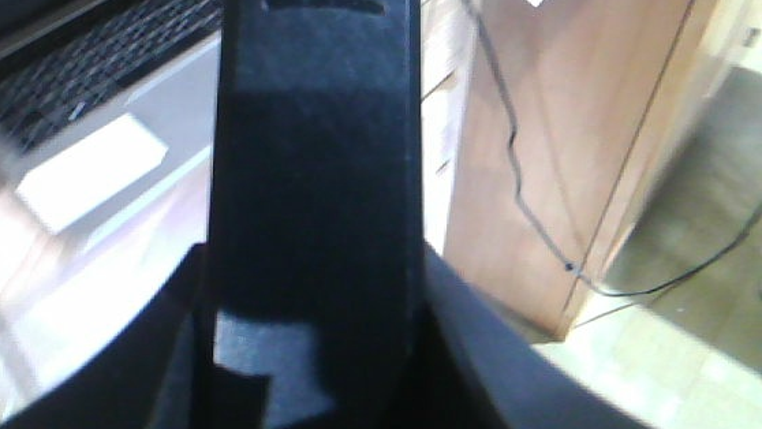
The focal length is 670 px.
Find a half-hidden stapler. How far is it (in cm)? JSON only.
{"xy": [318, 149], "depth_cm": 9.6}
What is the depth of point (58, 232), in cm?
44.2
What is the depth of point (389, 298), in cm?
8.9
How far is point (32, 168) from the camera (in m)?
0.48
